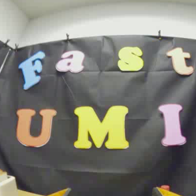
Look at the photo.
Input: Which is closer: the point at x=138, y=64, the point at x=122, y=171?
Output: The point at x=122, y=171
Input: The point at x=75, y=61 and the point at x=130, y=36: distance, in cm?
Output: 53.7 cm
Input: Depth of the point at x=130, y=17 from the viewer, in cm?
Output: 145.3 cm
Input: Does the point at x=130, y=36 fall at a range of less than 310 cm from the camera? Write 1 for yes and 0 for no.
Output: 1
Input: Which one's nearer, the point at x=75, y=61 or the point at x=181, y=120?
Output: The point at x=181, y=120
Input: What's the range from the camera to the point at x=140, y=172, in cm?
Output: 84.9 cm
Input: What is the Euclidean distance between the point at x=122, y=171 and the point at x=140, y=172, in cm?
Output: 11.4 cm
